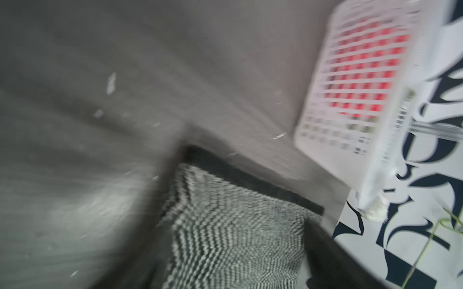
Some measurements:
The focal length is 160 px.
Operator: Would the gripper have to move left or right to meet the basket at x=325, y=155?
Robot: Right
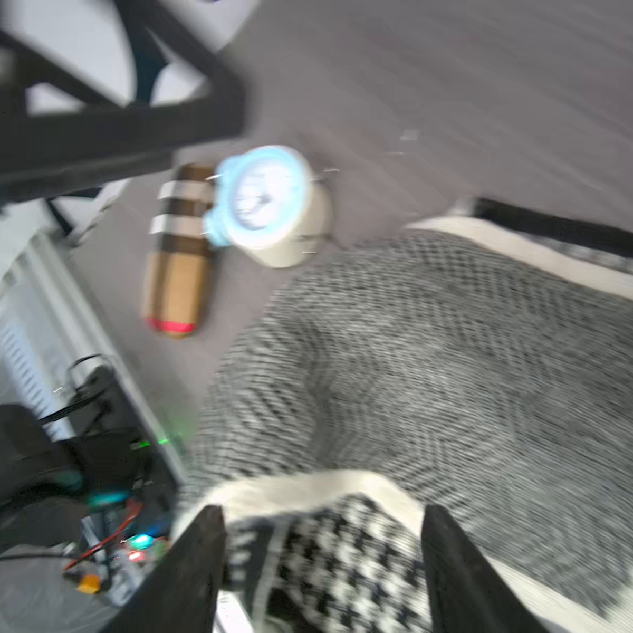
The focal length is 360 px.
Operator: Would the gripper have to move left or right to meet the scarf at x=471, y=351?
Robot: Right
